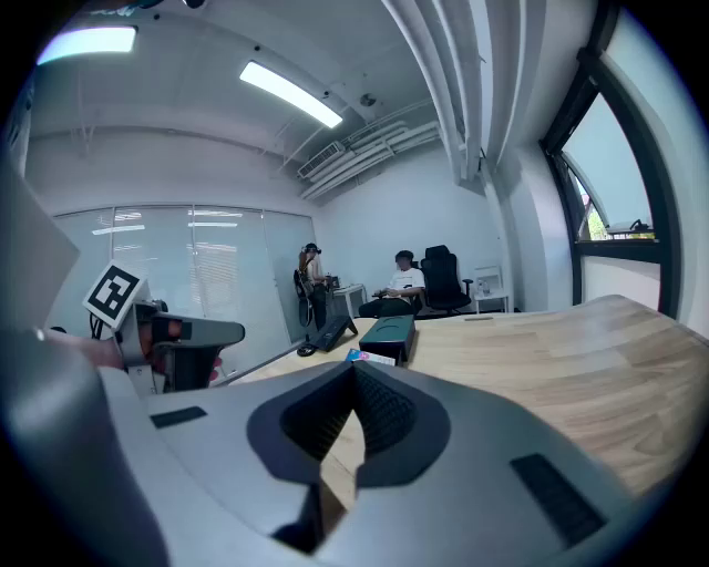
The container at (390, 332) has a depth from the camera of 0.54 metres.
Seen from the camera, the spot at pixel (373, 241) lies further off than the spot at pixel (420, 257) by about 0.41 metres.
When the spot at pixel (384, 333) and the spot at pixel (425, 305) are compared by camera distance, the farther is the spot at pixel (425, 305).
